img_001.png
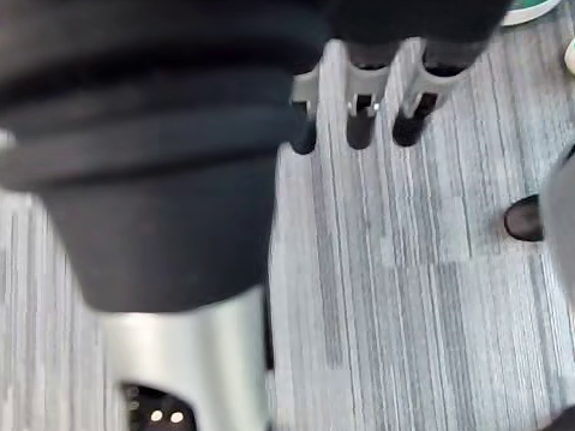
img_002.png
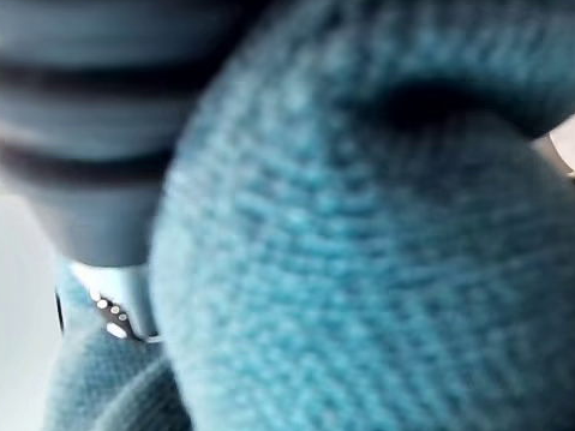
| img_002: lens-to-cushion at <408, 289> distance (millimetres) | 52 |
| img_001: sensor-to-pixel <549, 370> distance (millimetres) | 467 |
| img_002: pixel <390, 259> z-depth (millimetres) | 49 |
